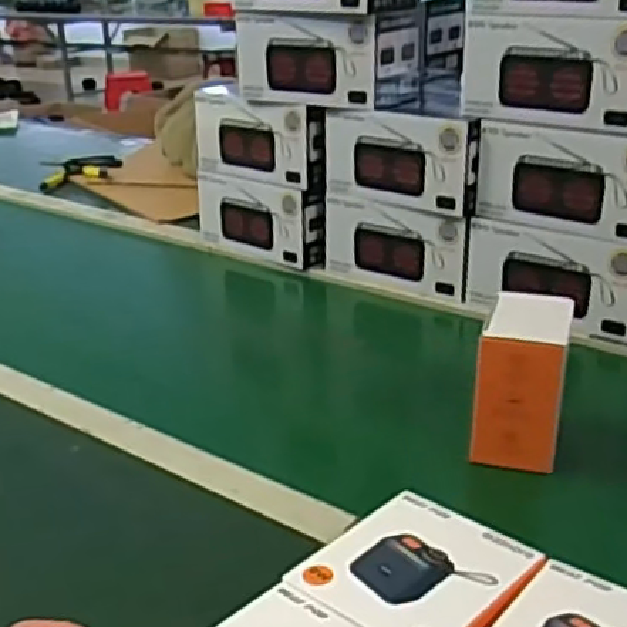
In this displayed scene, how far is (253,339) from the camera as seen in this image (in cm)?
116.7

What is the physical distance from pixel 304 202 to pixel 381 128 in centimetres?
14.5

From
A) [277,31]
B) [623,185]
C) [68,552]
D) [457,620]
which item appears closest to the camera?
[457,620]

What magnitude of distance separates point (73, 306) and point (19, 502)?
626 millimetres

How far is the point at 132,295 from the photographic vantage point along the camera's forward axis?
1232mm

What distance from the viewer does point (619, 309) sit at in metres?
0.880

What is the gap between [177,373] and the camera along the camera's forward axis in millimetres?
1218

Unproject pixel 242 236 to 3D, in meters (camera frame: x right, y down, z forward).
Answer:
(-0.092, -0.098, 1.144)

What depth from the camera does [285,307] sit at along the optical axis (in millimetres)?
1129

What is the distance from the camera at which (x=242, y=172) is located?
1.120m

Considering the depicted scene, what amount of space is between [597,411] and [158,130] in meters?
0.936

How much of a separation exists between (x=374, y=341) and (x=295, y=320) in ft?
0.376

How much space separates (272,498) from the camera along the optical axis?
646 mm

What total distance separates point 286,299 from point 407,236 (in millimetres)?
198

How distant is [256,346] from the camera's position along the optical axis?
116.5 centimetres

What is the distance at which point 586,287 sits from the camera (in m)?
0.895

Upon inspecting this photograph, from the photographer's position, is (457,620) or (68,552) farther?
(68,552)

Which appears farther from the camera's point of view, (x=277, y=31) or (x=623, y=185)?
(x=277, y=31)

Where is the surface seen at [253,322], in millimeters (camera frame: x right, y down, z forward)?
(-79, 12, 1162)

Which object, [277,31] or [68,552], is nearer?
[68,552]

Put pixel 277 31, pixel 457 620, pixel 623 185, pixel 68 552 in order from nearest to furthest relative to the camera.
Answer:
pixel 457 620, pixel 68 552, pixel 623 185, pixel 277 31

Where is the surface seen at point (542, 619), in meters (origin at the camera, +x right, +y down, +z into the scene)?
(0.114, 0.152, 0.435)

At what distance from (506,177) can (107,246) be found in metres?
0.580
